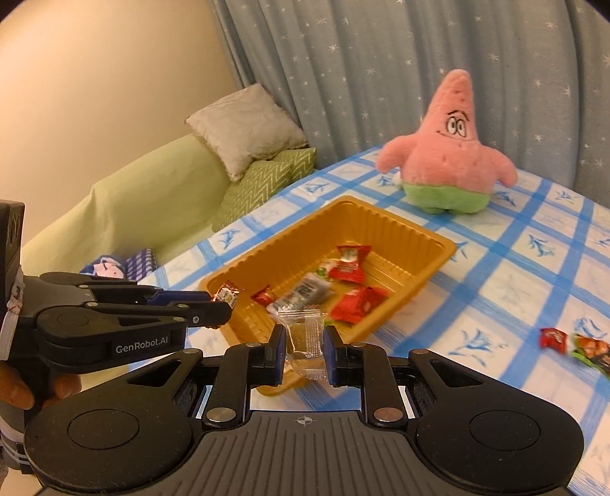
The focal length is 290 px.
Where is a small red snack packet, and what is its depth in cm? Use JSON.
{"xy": [348, 269], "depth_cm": 37.6}
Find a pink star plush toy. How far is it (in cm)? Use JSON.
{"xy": [448, 171], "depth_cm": 36.5}
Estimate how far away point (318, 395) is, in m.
0.28
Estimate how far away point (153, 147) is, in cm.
126.0
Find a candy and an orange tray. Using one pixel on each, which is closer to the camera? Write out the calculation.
Candy: pixel (357, 303), depth ≈ 32.4 cm
Orange tray: pixel (405, 255), depth ≈ 36.9 cm
Compare the depths: 32.4 < 36.9
Answer: candy
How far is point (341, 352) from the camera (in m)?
0.10
